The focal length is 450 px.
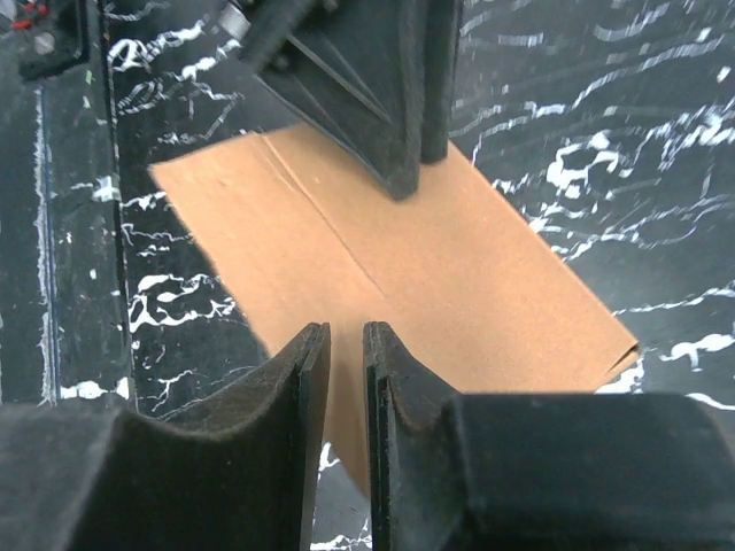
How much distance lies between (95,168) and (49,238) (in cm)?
6.9

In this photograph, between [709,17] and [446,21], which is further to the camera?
[709,17]

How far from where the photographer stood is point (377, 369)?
0.323 feet

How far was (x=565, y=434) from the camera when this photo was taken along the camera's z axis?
35 mm

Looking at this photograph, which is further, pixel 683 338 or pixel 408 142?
pixel 683 338

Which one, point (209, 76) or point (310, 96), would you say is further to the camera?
point (209, 76)

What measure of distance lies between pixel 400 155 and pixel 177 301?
219 mm

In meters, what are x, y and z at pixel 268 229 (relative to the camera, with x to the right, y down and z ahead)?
(-0.040, -0.020, 0.180)

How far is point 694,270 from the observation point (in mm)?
244

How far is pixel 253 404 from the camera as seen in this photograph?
0.258ft

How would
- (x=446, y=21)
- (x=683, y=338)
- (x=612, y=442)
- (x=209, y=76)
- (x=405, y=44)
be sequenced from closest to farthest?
(x=612, y=442)
(x=405, y=44)
(x=446, y=21)
(x=683, y=338)
(x=209, y=76)

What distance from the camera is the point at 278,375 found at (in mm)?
95

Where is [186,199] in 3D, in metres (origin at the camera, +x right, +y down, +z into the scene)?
(-0.075, -0.033, 0.187)

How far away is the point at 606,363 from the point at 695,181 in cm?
13.5

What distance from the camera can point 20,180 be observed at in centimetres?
38.4

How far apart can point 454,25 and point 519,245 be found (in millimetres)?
99

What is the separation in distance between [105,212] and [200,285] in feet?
0.370

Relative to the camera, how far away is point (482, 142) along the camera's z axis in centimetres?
28.4

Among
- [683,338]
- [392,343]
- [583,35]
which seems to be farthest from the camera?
[583,35]

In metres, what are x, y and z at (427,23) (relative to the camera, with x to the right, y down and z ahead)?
(0.023, -0.100, 0.176)

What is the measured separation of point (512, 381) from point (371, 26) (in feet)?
0.459

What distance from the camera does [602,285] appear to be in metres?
0.255

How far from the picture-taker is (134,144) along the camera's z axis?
0.357m
